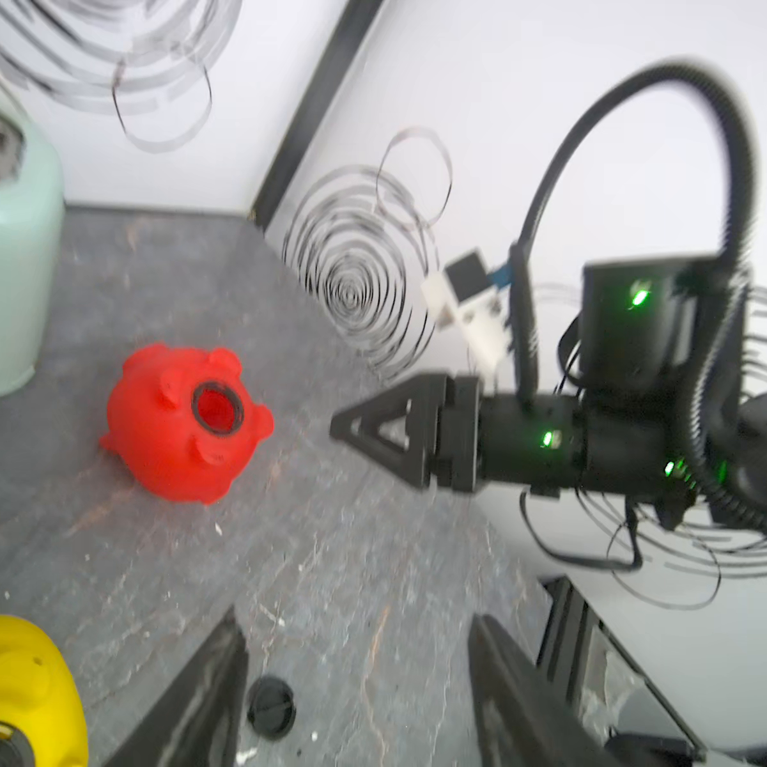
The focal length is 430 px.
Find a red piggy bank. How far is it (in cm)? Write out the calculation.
Position in the image: (186, 422)
Opposite edges: (123, 370), (246, 463)
Size in pixels = √((246 - 123)² + (463 - 370)²) = 154 px
Real size ≈ 11.1 cm
Distance = focal length × real size / size in pixels = 430 × 11.1 / 154 = 31.0 cm
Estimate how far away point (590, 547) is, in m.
0.59
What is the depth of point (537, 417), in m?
0.25
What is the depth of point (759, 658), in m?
0.51
